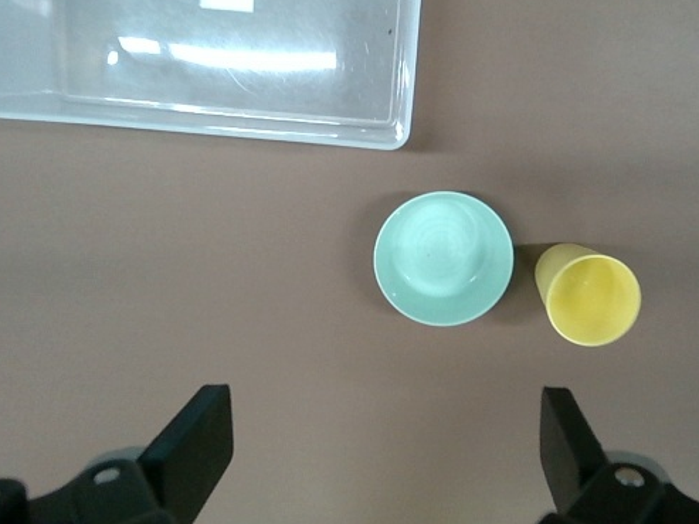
Can you confirm whether the cup is to the right of the gripper? Reply YES or NO.
YES
Is the mint-green bowl located at (441,247) sitting more than 2 inches off the gripper's centerline? Reply YES or NO.
NO
Is 30 inches forward too far, in the sense that the gripper's fingertips would go past the mint-green bowl located at (441,247)? Reply YES or NO.
YES
If the gripper moves 20 inches straight forward, do its fingertips overshoot the position level with the cup? Reply YES or NO.
YES
